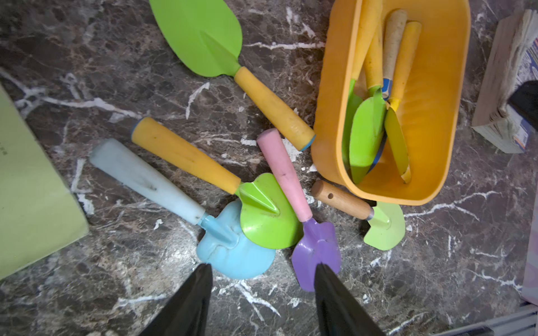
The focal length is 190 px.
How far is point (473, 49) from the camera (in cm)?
33.0
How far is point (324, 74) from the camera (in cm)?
21.7
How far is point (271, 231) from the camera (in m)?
0.20
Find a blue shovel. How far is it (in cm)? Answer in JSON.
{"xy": [225, 249], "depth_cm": 19.3}
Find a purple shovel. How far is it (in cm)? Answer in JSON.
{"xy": [316, 249], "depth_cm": 21.9}
